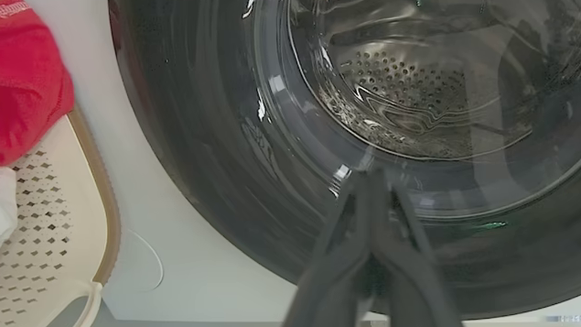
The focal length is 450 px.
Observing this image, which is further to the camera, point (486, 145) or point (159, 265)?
point (159, 265)

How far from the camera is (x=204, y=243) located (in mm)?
473

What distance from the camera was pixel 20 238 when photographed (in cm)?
45.1

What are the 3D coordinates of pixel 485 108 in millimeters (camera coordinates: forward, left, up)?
(336, -156, 43)

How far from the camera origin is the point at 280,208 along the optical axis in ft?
1.261

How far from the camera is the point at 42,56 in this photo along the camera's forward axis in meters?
0.365

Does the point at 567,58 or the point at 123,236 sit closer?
the point at 567,58

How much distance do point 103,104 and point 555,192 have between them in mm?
379

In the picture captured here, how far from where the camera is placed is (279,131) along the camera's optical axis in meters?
0.375

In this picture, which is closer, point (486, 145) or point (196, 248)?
point (486, 145)

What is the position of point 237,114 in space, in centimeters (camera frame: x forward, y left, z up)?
(35.2, 4.0, 3.8)

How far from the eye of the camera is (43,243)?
0.445 m

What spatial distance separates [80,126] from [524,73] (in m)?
0.366

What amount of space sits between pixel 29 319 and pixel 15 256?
74 millimetres

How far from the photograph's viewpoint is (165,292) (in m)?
0.536

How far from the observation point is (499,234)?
352mm

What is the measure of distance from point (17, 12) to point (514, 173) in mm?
394
